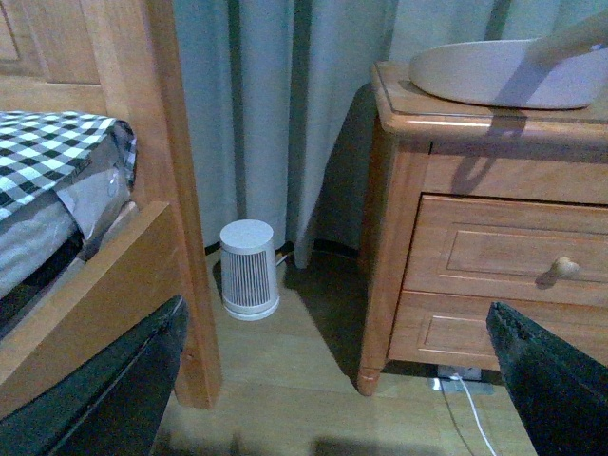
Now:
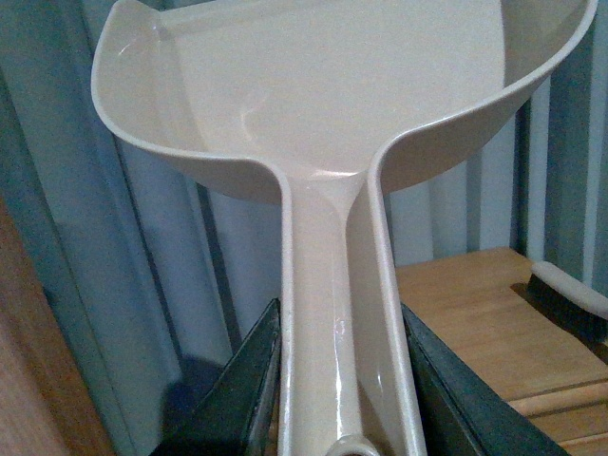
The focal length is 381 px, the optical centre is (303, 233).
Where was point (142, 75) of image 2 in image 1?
out of view
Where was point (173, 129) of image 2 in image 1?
out of view
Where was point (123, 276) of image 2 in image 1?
[203, 44]
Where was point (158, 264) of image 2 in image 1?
[241, 38]
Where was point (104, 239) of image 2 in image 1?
out of view
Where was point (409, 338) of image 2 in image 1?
on the gripper
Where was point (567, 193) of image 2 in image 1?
out of view
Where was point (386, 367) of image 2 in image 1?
moved
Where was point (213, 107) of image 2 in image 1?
out of view
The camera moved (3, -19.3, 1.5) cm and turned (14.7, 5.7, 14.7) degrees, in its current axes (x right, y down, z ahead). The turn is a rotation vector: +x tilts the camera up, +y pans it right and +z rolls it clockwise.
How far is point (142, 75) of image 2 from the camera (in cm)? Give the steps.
In image 1: out of view, so can't triangulate
Depth ≈ 20.6 cm
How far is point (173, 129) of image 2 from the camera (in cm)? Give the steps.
In image 1: out of view, so can't triangulate
Depth ≈ 20.9 cm
